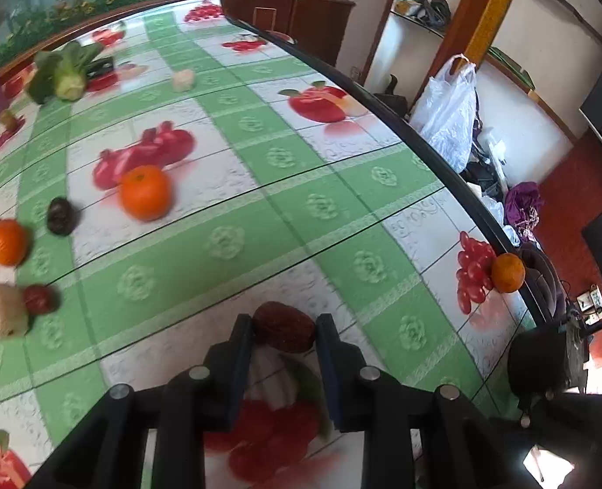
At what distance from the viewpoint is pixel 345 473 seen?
0.099m

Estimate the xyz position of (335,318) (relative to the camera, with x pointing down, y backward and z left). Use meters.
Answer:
(0.040, -0.140, -0.019)

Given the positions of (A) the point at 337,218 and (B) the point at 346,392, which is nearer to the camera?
(B) the point at 346,392

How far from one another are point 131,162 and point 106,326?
0.404 feet

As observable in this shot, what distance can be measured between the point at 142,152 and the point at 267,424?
0.202 metres

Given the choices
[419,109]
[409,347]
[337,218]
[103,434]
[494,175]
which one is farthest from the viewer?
[494,175]

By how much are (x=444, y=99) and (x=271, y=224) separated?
2.825 ft

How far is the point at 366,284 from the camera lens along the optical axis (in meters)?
0.154

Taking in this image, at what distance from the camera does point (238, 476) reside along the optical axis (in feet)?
0.295

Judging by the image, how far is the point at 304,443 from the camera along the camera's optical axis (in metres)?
0.105

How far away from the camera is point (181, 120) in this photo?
0.655ft

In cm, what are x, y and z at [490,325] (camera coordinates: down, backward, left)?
(5.9, -15.8, -14.3)

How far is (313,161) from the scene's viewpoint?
19.8cm

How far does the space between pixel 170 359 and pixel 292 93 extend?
0.258m

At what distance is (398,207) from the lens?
0.191 metres

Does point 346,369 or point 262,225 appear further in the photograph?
point 262,225

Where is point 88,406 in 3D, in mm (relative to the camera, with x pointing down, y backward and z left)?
(84, -87, 109)

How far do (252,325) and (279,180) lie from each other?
0.349 feet

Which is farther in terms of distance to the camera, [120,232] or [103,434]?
[120,232]

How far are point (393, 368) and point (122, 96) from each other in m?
0.346

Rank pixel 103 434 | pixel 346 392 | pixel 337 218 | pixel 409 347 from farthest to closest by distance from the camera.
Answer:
pixel 337 218 → pixel 409 347 → pixel 346 392 → pixel 103 434

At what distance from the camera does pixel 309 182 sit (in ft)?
0.610

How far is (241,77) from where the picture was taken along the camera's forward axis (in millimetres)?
252
